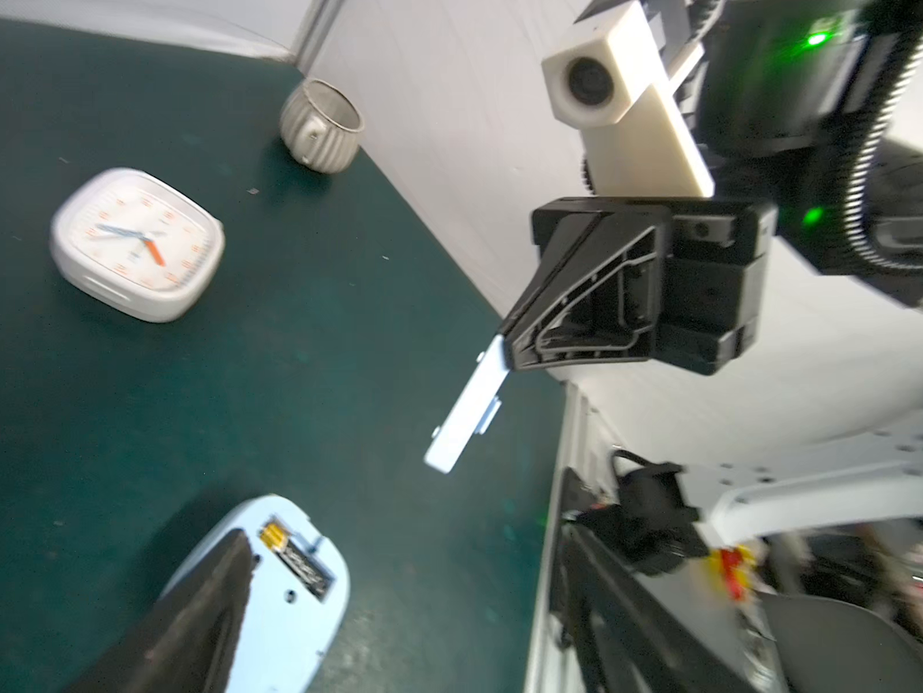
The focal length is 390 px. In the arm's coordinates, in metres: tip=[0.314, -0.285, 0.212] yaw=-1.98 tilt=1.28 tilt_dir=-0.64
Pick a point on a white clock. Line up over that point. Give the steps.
White clock: at (137, 243)
Spot straight below the gripper: (188, 642)
Error right in the image: about -0.116 m
Error up in the image: about 0.198 m
Image right, in the arm's axes = (cos(yaw), sin(yaw)) = (cos(-1.98), sin(-1.98)) = (-0.398, -0.917)
Image up, in the arm's axes = (-sin(yaw), cos(yaw)) = (0.917, -0.398)
Move = error right * image right + error up * image up = -0.116 * (-0.398, -0.917) + 0.198 * (0.917, -0.398) = (0.228, 0.028) m
New position = tip + move = (0.314, -0.285) + (0.228, 0.028) = (0.542, -0.257) m
Length of the move = sqrt(0.228^2 + 0.028^2) = 0.230 m
Lined up before the move (within 0.02 m)? 0.230 >= 0.02, so no
